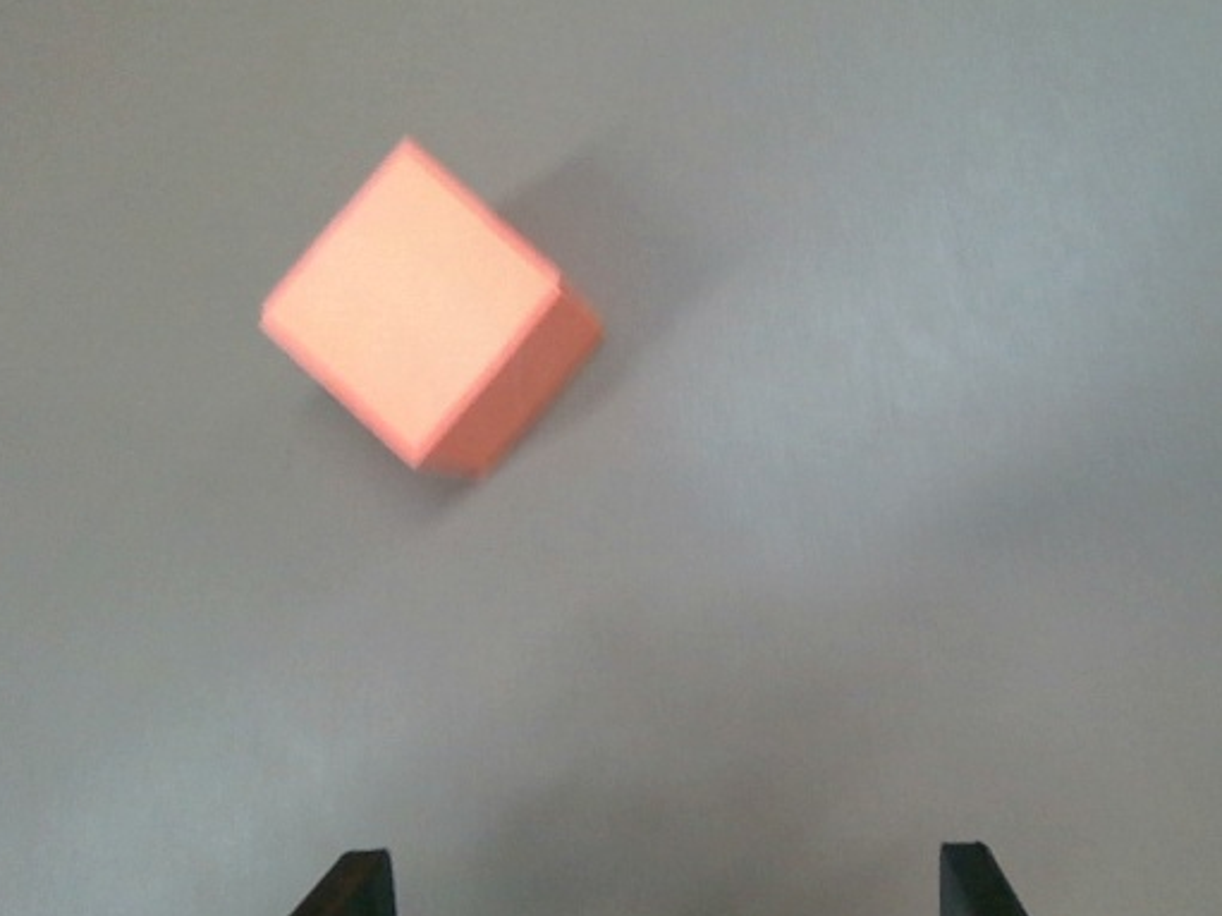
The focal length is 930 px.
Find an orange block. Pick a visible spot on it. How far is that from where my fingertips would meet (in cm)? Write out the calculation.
Where the fingertips would meet: at (672, 857), depth ~ 16.4 cm
Orange block: at (422, 312), depth ~ 24.4 cm
Forward = object depth - fingertip depth = 24.4 - 16.4 = 8.0 cm
Right of the fingertips ~ -7.1 cm
Down from the fingertips ~ -11.5 cm
Straight-line distance = sqrt(forward**2 + right**2 + down**2) = sqrt(8.0**2 + (-7.1)**2 + (-11.5)**2) = 15.7 cm
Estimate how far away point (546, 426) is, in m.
0.299
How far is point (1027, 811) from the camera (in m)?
0.289
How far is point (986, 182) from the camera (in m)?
0.288
